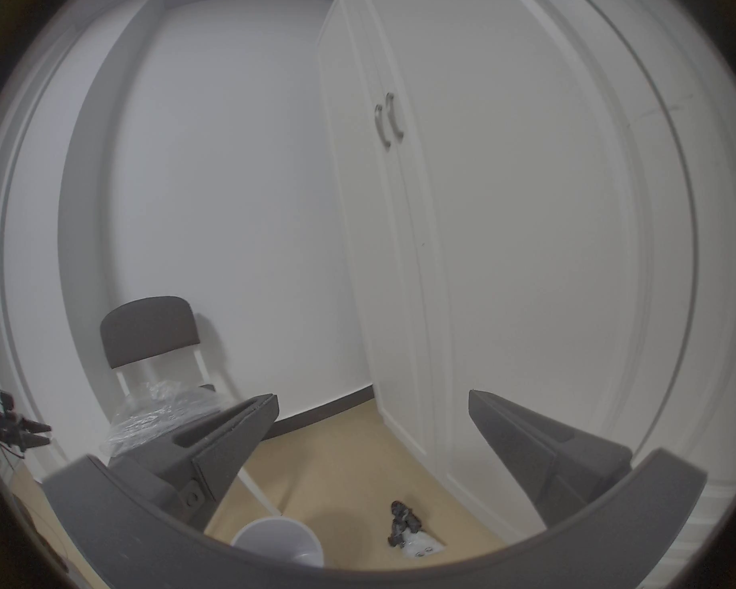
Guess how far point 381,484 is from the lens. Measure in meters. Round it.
It's roughly 0.59 meters from the lens.
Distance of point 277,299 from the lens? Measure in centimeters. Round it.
About 85 centimeters from the camera.
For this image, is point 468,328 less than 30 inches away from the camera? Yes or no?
yes
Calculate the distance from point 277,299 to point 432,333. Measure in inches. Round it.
Estimated: 27 inches.
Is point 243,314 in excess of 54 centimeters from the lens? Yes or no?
yes
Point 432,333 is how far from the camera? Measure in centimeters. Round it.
It's about 41 centimeters away.
